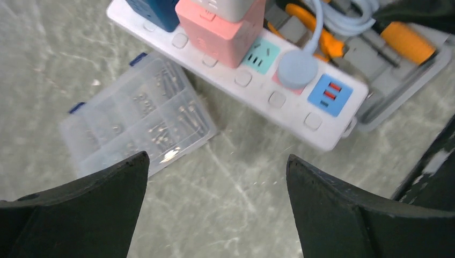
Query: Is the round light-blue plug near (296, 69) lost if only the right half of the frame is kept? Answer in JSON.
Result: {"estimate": "no"}
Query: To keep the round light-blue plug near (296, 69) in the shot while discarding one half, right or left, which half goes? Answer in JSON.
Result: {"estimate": "left"}
